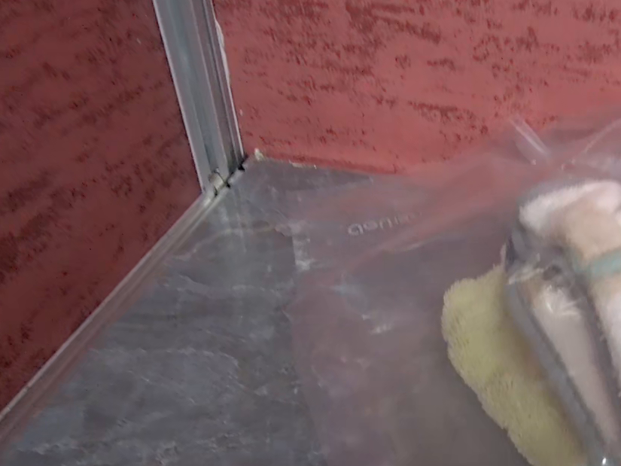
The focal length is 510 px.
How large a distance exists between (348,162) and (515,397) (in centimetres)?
32.9

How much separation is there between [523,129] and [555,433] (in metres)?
0.276

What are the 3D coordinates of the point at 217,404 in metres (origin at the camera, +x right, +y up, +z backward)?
(-0.046, -0.088, -0.296)

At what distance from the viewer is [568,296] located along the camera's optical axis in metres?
0.212

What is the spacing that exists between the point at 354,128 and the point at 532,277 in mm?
291

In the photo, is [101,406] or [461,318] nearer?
[461,318]

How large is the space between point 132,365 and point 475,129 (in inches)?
12.60

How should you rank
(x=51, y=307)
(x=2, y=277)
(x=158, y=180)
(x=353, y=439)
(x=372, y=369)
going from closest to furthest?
(x=353, y=439)
(x=372, y=369)
(x=2, y=277)
(x=51, y=307)
(x=158, y=180)

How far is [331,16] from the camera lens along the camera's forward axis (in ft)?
1.480

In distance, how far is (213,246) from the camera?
409 millimetres

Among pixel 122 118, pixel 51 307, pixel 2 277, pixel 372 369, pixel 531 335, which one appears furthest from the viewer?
pixel 122 118

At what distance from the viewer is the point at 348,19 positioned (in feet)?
1.462

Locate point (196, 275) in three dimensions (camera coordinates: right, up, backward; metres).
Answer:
(-0.071, -0.029, -0.385)

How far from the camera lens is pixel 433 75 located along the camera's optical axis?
0.441m

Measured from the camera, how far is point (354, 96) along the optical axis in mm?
482

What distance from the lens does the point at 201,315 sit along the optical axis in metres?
0.353

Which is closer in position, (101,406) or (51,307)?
(101,406)

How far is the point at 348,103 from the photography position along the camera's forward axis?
488 millimetres

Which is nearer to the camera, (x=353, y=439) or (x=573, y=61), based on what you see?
(x=353, y=439)

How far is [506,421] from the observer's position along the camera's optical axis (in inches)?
9.33

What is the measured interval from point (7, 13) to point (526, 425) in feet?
1.153

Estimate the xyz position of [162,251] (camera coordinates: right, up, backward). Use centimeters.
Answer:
(-12.0, -1.8, -50.4)

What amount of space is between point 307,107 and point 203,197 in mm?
135
